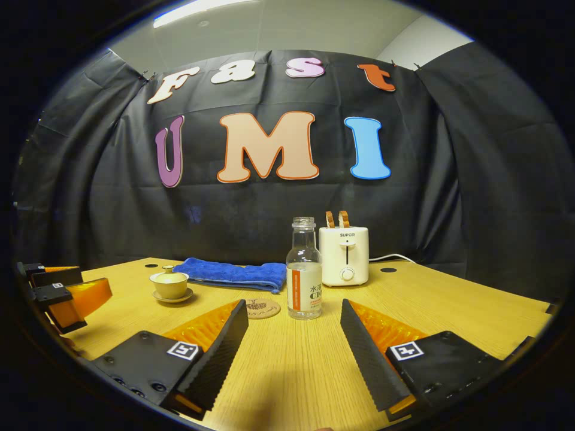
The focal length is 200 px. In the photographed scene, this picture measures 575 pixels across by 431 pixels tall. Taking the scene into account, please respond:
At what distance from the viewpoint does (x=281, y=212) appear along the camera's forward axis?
70.0 cm

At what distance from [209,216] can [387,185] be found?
0.72 m

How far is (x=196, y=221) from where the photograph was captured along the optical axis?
0.72 meters

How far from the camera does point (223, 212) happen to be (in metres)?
0.72

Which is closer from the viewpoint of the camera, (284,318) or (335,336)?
(335,336)

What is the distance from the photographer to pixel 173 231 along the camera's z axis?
72.7 cm

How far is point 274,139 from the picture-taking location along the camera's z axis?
0.67 m

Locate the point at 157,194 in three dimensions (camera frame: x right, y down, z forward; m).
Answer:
(-0.574, -0.110, 0.696)

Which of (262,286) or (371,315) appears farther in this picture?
(262,286)

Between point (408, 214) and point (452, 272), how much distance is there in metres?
0.39

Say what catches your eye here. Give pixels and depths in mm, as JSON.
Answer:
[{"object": "uncapped bottle", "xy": [303, 269], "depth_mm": 303}, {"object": "white toaster", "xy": [344, 255], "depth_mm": 455}, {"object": "coaster", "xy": [262, 309], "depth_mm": 344}]

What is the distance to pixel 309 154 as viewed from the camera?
2.224 ft

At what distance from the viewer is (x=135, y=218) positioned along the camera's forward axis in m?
0.69

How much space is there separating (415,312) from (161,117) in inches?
48.90

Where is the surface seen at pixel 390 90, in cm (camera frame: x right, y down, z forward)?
(52.1, -75.1, 67.9)

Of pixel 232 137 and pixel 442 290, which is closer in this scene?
pixel 442 290

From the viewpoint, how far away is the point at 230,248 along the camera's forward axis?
73.3cm

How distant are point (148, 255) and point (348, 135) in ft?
3.54
